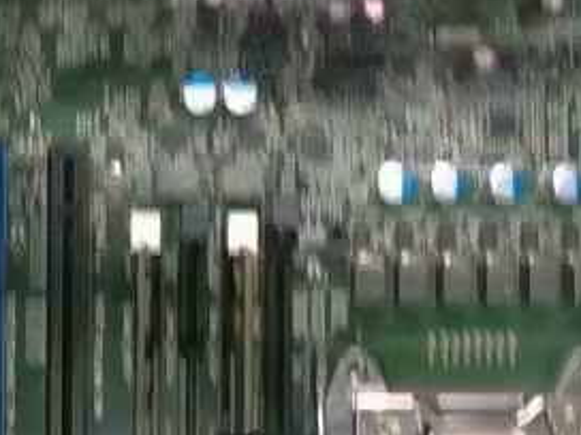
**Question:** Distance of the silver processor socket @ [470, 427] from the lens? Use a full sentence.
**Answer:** The silver processor socket @ [470, 427] has a depth from the camera of 20.7 cm.

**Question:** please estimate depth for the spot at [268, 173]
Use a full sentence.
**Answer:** The distance from the camera to the spot at [268, 173] is 20.2 cm.

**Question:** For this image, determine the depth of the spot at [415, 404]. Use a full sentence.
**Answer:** The picture puts the spot at [415, 404] at a depth of 20.6 cm.

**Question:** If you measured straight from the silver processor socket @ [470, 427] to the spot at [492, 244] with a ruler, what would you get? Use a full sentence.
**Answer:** Between the silver processor socket @ [470, 427] and the spot at [492, 244], the distance is 4.3 cm.

